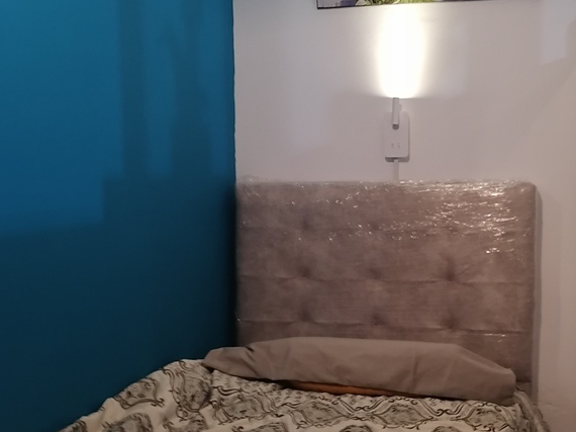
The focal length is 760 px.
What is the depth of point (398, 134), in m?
3.03
